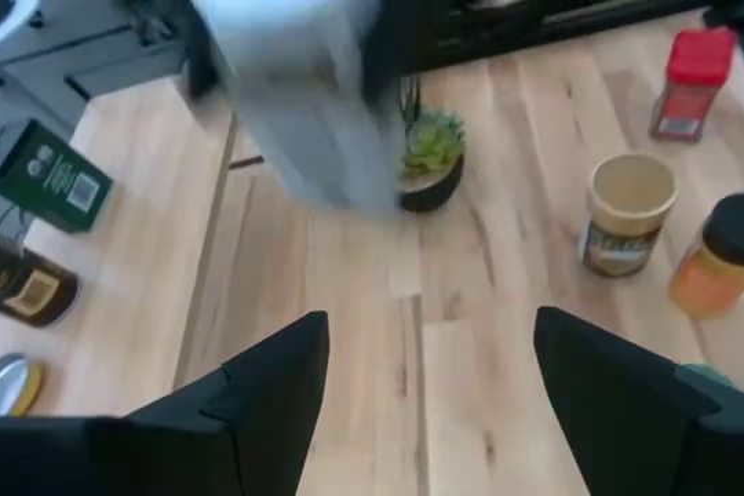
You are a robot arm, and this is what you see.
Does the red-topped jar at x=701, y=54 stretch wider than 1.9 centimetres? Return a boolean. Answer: true
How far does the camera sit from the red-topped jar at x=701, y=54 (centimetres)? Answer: approx. 38.7 centimetres
